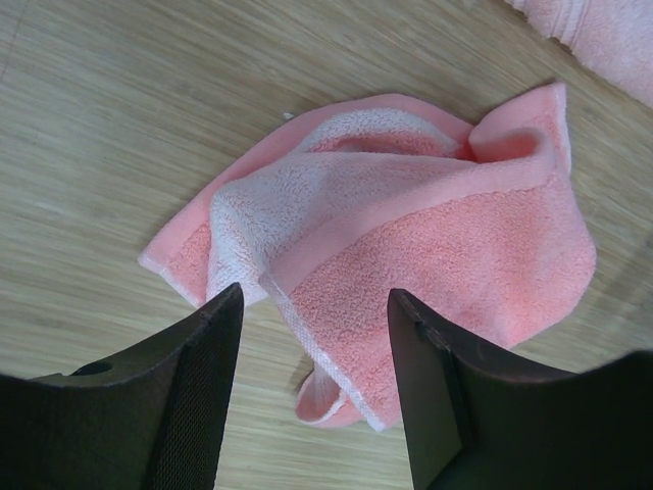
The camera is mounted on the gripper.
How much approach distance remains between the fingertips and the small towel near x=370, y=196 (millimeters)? 42 mm
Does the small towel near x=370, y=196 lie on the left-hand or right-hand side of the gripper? right
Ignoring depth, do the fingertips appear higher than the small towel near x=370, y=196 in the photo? no
